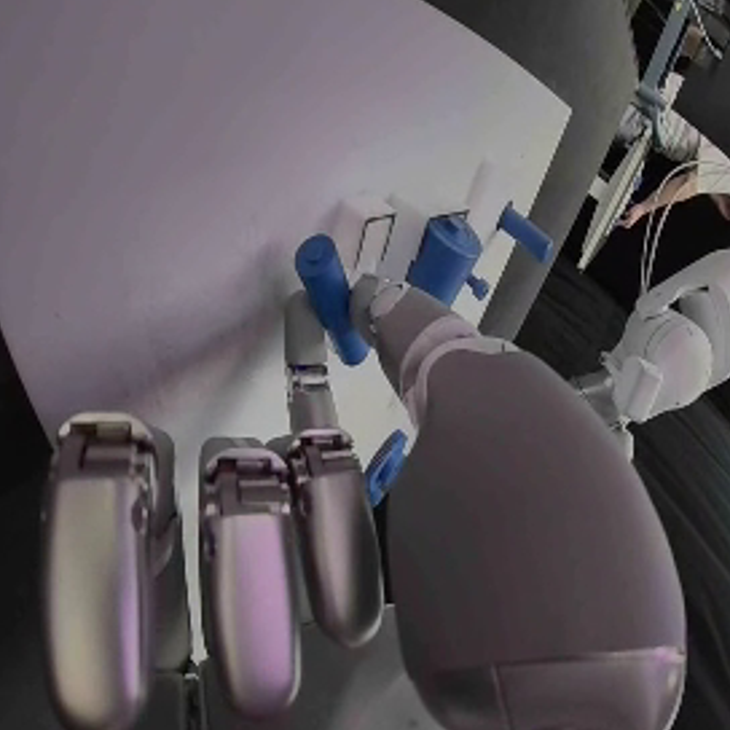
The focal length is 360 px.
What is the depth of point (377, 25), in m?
0.092
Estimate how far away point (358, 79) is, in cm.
10.1
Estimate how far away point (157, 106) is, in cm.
6.1
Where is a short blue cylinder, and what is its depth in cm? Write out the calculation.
Position in the image: (446, 253)
Edges: (423, 245), (471, 269)
Apparent size = sqrt((471 - 423)**2 + (269 - 245)**2) = 54 px
Physical size ~ 2.4 cm
Distance = focal length * physical size / apparent size = 360 * 2.4 / 54 = 16.0 cm
